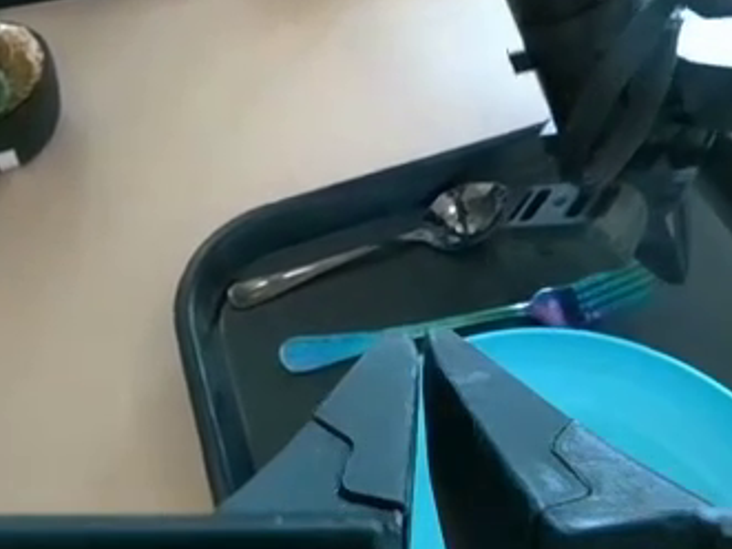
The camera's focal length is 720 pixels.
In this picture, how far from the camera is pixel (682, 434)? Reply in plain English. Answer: In camera coordinates, pixel (682, 434) has a depth of 0.356 metres.
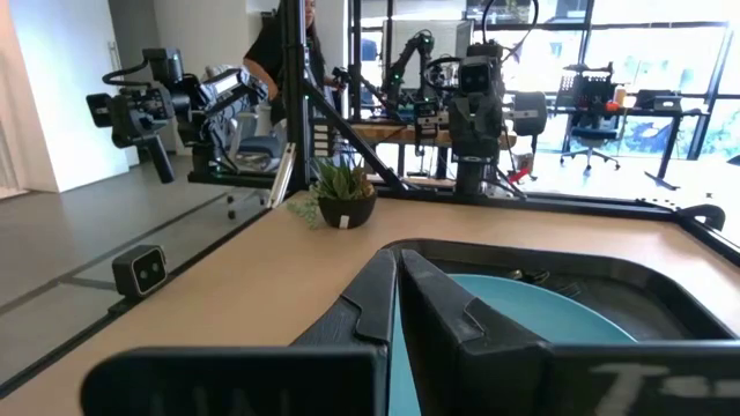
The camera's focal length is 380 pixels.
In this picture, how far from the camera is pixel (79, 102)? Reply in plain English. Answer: In camera coordinates, pixel (79, 102) has a depth of 3.412 metres.
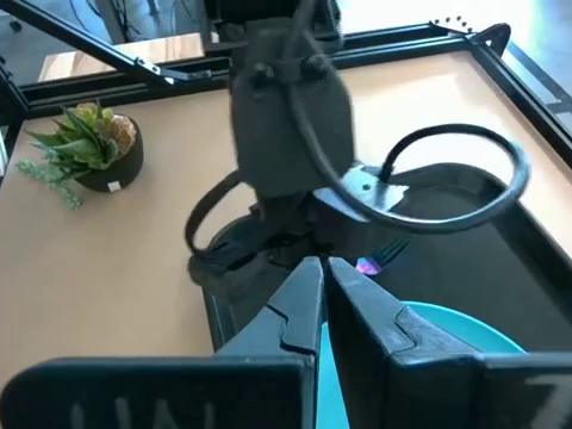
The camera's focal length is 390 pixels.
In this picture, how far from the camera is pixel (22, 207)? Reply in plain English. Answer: In camera coordinates, pixel (22, 207) has a depth of 0.481 metres.
